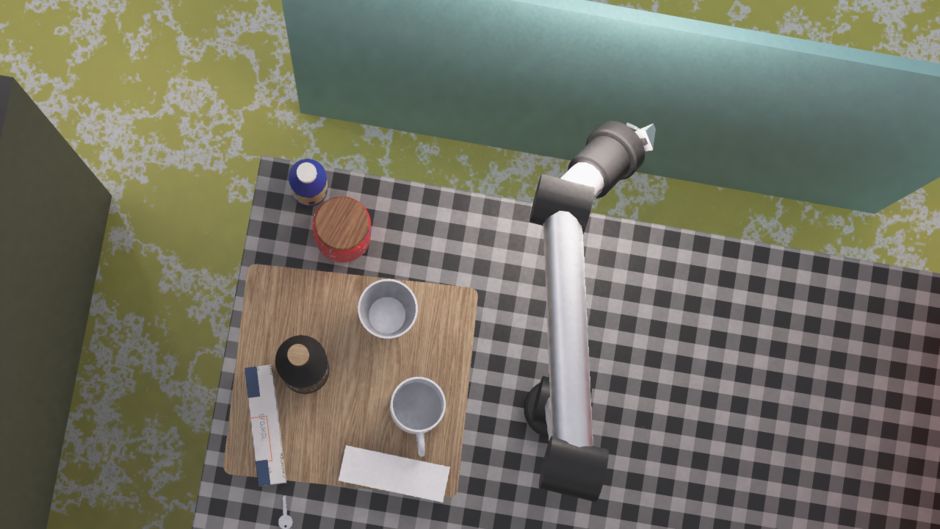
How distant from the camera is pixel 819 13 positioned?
378.2cm

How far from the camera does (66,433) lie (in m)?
3.577

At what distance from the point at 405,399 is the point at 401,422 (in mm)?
38

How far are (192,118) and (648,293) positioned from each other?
123.0 cm

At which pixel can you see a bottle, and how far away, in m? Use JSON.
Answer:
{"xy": [308, 182], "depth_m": 2.715}

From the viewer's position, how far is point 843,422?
285.3 cm

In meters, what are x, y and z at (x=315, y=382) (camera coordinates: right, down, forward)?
(-0.228, 0.174, 2.632)

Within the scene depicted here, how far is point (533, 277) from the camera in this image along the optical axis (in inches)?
112.41

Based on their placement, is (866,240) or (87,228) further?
(866,240)

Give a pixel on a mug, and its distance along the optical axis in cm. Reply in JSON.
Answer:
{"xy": [418, 408], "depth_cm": 281.3}

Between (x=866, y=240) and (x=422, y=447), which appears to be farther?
(x=866, y=240)

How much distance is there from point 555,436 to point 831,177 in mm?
1344

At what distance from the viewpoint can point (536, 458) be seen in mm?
2818

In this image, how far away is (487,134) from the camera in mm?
3590

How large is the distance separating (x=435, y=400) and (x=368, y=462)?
14.7cm

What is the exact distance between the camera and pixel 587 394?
233.9cm

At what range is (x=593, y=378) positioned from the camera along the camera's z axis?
2.839 m

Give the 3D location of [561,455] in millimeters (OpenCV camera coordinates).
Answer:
(117, 244, 2285)

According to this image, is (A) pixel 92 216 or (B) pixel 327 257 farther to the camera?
(A) pixel 92 216
